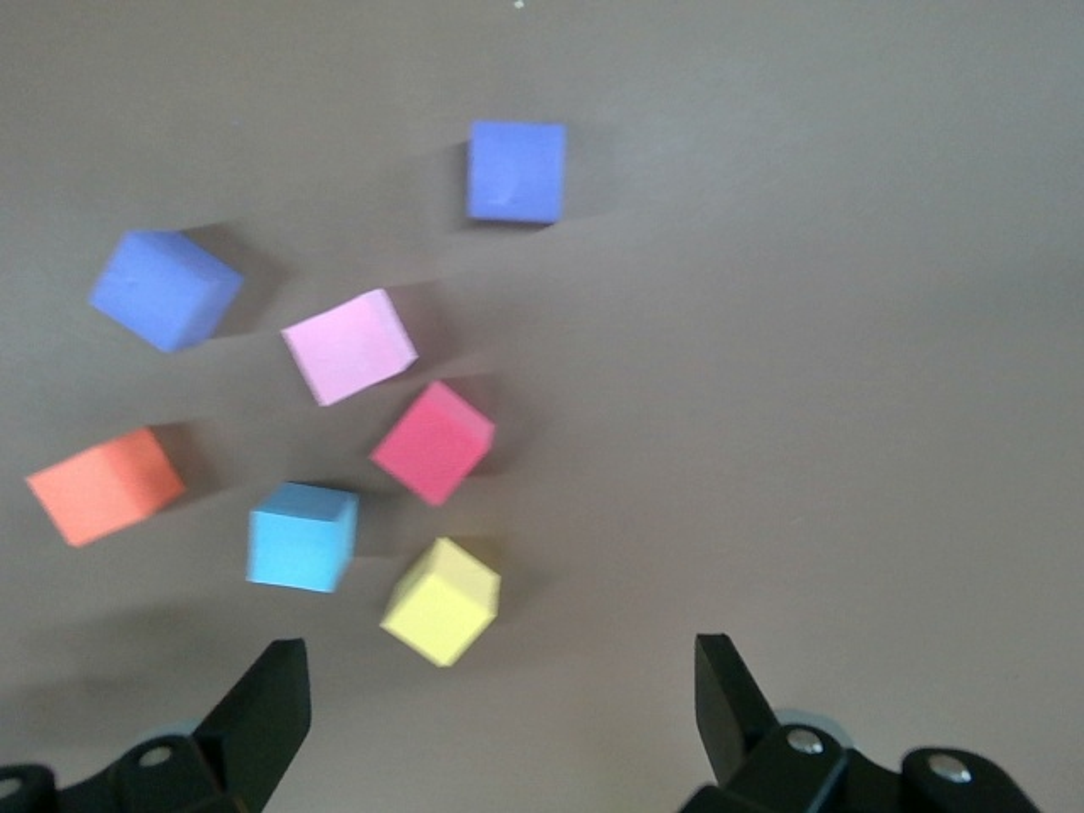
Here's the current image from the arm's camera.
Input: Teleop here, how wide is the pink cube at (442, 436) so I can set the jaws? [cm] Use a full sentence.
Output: The span of the pink cube at (442, 436) from edge to edge is 6.3 cm.
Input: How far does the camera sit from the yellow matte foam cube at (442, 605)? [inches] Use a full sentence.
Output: The distance from the camera to the yellow matte foam cube at (442, 605) is 19.7 in.
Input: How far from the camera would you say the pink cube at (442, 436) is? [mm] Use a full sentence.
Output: Measured from the camera, the pink cube at (442, 436) is 469 mm away.
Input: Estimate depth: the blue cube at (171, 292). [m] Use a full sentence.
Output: The blue cube at (171, 292) is at a depth of 0.441 m.
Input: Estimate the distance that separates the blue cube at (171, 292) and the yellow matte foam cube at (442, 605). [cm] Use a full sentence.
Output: The vector from the blue cube at (171, 292) to the yellow matte foam cube at (442, 605) has a length of 29.5 cm.
